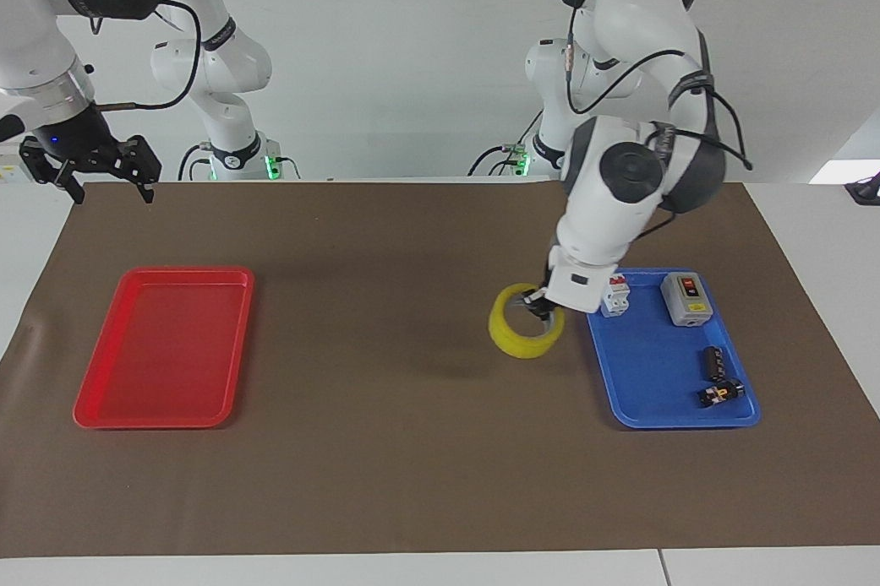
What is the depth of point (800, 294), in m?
1.083
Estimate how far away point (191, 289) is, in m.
1.049
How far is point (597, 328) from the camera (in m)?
0.988
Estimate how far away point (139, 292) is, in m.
1.041
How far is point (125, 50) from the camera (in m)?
1.591
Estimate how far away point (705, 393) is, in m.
0.927
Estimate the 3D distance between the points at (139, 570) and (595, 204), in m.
0.810
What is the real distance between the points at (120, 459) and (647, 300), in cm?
101.8
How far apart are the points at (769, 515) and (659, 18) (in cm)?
77.0
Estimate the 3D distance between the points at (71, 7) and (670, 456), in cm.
103.7
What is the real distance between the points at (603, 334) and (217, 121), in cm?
95.0
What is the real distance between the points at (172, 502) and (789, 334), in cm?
117.1
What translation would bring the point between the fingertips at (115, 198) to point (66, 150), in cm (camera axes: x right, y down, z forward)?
1.5, -3.2, -12.7
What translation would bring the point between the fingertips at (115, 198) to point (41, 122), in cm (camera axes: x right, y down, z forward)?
2.2, -4.9, -17.6
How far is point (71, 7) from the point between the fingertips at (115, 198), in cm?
25.3
